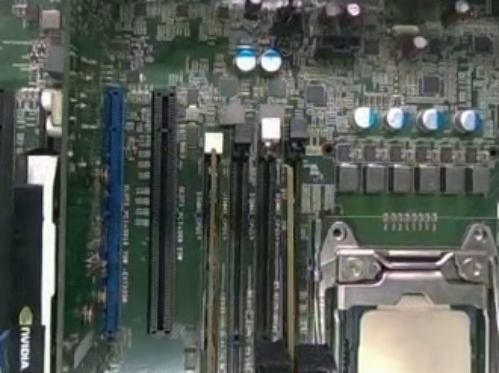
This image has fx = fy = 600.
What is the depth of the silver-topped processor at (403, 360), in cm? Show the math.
Actual span ≈ 4.4 cm
Opposite edges: (357, 360), (471, 360)
Apparent span = 471 − 357 = 114 px
Depth = focal length × actual span ÷ apparent span = 600 × 4.4 ÷ 114 = 23.2 cm
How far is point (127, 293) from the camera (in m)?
0.227
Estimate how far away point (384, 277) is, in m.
0.228
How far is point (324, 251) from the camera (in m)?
0.230
